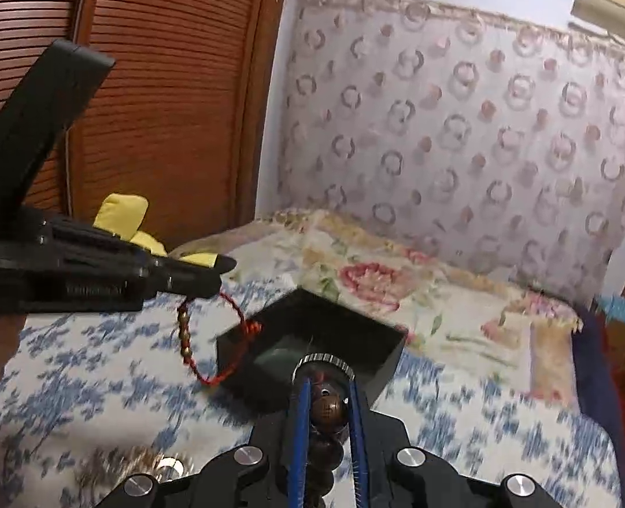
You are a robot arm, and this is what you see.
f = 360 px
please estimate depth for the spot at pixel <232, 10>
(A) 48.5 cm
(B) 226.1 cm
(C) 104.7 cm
C
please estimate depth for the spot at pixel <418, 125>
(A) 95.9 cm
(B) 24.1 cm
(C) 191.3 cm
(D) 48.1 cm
C
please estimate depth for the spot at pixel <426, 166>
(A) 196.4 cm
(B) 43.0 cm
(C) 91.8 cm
A
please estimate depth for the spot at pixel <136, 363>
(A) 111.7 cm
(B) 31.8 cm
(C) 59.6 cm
B
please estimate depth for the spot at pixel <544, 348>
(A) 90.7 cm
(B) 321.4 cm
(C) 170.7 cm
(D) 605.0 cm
A
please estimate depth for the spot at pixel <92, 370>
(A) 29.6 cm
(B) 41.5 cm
A
